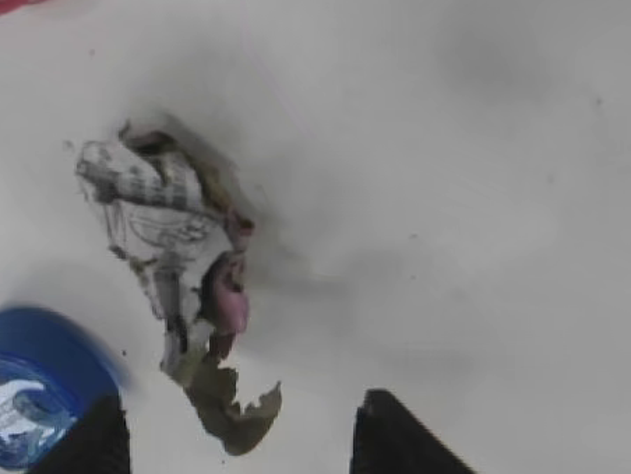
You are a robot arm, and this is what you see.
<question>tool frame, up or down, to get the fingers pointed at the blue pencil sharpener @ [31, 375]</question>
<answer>down</answer>
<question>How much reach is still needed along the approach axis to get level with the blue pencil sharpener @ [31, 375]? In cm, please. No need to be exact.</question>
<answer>4</answer>
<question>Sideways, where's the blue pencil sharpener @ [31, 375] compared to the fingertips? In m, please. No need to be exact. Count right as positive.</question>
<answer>-0.05</answer>
